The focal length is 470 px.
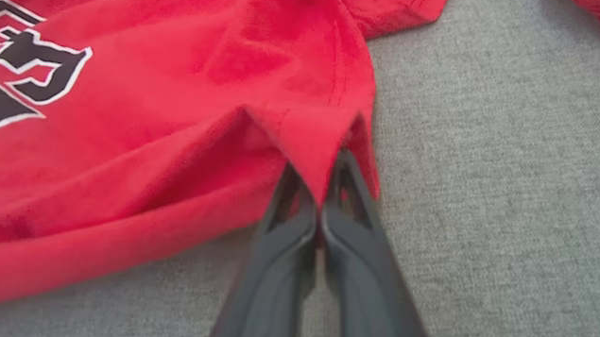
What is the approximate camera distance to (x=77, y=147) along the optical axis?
18.6cm

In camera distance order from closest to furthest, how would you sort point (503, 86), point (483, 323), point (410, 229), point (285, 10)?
point (483, 323), point (410, 229), point (503, 86), point (285, 10)

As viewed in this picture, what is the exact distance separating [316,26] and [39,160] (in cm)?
12.3

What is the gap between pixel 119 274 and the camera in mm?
161

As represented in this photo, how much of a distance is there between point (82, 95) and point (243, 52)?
0.07 m

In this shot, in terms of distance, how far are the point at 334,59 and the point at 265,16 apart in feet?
0.12

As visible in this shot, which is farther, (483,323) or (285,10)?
(285,10)

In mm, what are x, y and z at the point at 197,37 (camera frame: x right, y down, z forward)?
(-47, -60, 212)

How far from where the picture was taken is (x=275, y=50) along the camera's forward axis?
0.634 feet

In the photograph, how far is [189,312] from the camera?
149 mm

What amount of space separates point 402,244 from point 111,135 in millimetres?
120

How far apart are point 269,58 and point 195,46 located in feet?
0.13

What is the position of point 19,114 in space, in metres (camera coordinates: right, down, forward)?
(-0.114, -0.022, 0.196)

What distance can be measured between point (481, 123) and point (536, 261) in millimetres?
56

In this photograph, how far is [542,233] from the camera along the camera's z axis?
0.14 meters

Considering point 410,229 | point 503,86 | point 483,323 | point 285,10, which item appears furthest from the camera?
point 285,10

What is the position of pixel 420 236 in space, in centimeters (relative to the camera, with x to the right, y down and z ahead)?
(3.9, 2.2, 14.6)

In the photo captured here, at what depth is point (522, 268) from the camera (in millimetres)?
133

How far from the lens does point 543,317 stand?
125 millimetres

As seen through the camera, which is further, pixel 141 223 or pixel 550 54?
pixel 550 54

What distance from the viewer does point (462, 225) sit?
14.6 centimetres

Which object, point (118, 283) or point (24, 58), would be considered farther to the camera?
point (24, 58)

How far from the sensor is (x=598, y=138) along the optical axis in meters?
0.15
